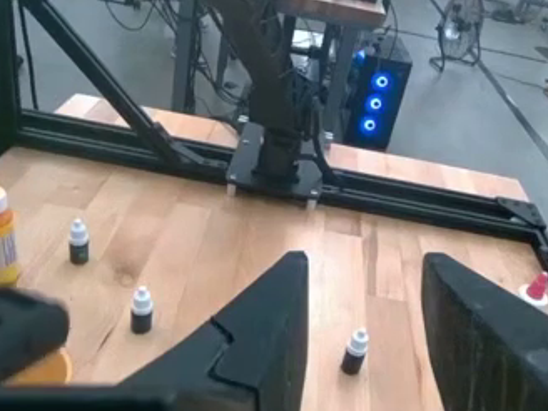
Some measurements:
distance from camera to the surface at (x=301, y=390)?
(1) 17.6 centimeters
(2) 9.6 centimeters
(2)

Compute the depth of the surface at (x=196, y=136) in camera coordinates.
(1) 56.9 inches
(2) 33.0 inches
(2)

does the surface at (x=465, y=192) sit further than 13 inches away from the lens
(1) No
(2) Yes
(2)

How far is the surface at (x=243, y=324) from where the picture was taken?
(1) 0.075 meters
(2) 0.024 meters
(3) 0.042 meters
(1)

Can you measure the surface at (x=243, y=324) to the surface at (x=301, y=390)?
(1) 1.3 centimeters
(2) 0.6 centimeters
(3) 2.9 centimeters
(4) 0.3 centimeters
(3)

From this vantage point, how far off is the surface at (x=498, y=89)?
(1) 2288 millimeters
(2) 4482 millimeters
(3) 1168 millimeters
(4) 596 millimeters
(2)

